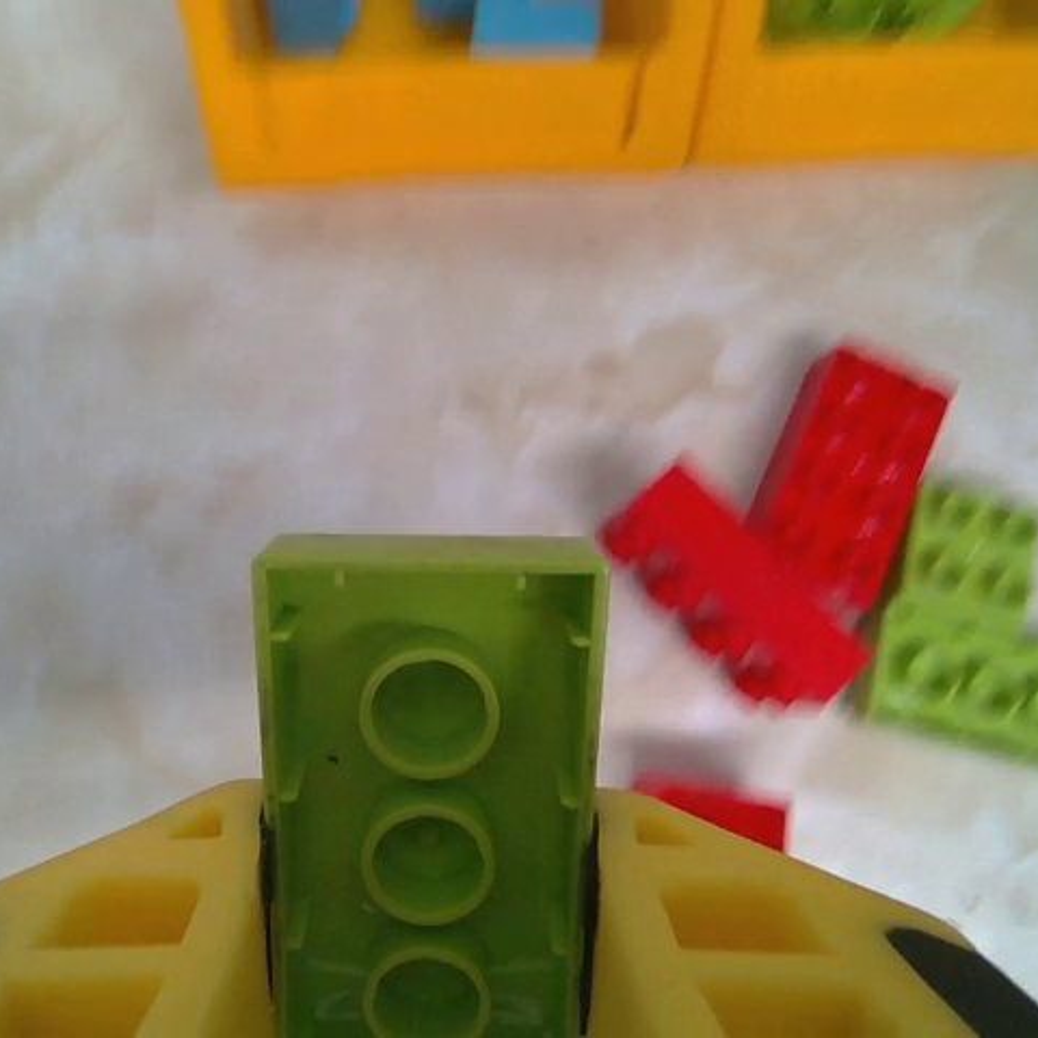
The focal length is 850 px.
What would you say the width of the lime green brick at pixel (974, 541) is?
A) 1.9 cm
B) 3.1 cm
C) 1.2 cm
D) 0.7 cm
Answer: B)
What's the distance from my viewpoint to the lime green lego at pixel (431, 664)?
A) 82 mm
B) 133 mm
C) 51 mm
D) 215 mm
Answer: A)
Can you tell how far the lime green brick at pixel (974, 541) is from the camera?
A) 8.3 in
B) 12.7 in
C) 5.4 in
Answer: A)
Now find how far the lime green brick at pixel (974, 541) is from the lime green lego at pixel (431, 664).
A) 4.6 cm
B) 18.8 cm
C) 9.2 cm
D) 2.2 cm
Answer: B)
